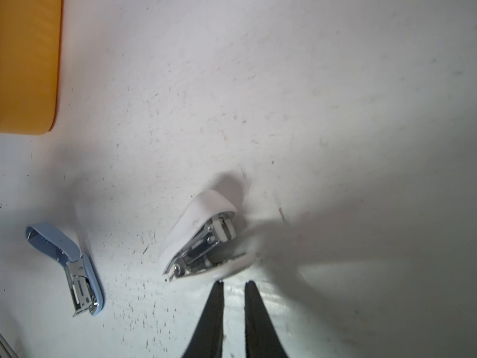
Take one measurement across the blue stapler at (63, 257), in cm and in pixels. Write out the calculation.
True size ≈ 10.5 cm
Edge pixels: (42, 222), (97, 313)
Size in pixels = √((97 - 42)² + (313 - 222)²) = 106 px
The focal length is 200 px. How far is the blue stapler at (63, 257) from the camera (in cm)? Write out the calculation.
Distance from the camera = focal length · true size / size in pixels = 200 · 10.5 / 106 = 19.8 cm
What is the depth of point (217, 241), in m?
0.104
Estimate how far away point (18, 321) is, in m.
0.385
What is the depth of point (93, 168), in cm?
21.5
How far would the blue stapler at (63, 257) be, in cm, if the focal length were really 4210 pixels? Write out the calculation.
Distance from the camera = focal length · true size / size in pixels = 4210 · 10.5 / 106 = 417.0 cm
